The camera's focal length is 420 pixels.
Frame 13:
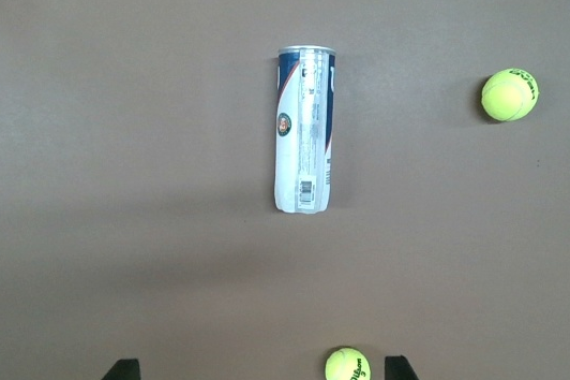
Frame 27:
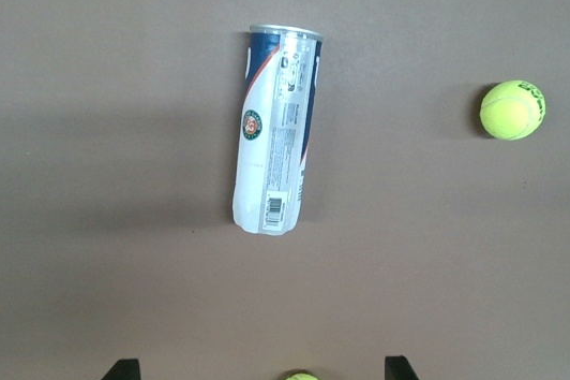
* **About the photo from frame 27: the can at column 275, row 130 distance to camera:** 415 mm
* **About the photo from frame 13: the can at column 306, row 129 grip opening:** 71 mm
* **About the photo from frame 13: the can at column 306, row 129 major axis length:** 210 mm
